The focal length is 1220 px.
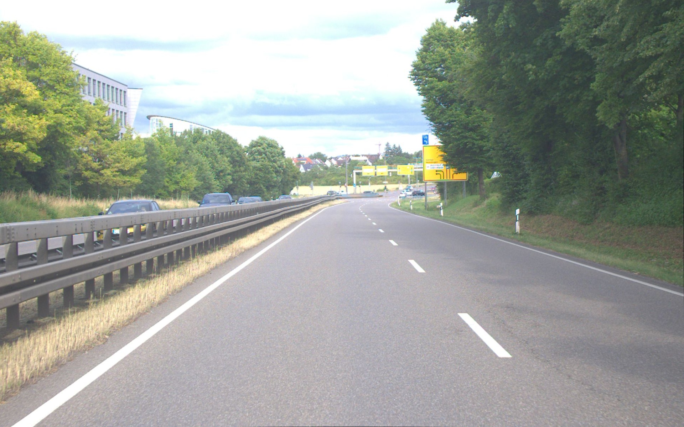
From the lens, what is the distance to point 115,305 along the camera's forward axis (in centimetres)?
1545

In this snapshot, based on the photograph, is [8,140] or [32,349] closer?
[32,349]

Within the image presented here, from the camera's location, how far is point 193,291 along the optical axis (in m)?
18.5

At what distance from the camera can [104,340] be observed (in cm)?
1216

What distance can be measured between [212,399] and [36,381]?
1605 millimetres

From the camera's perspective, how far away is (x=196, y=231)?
85.3 feet

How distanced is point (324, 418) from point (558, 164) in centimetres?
5334

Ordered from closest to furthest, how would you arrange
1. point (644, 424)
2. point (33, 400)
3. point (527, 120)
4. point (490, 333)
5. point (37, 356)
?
point (644, 424), point (33, 400), point (37, 356), point (490, 333), point (527, 120)

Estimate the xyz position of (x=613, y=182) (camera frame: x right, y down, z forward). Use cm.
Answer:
(1080, -104, 4806)

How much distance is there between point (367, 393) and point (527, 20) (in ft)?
130

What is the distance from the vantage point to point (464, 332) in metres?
13.3

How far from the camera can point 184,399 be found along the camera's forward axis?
348 inches

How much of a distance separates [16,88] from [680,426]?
68.5 meters

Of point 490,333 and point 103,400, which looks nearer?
point 103,400

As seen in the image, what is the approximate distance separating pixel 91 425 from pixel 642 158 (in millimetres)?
40430

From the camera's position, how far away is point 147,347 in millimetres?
11976

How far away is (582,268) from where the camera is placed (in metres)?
24.6

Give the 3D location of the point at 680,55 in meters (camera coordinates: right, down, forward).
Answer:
(7.80, -3.50, 27.96)

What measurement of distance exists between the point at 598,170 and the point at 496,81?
9.17 metres

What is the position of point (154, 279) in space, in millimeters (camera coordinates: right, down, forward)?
(-3140, 1190, 20712)

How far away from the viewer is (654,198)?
137 feet

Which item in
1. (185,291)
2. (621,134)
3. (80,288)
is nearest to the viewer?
(80,288)

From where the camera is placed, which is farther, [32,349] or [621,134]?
[621,134]
